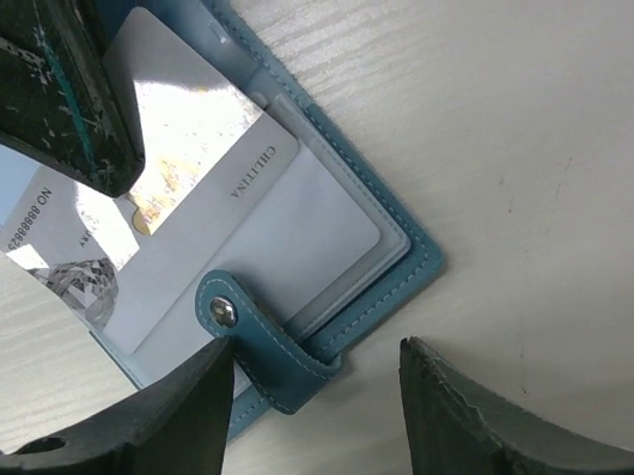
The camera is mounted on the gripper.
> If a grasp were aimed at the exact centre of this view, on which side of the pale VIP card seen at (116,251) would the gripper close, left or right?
right
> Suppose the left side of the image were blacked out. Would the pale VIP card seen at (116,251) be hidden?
yes
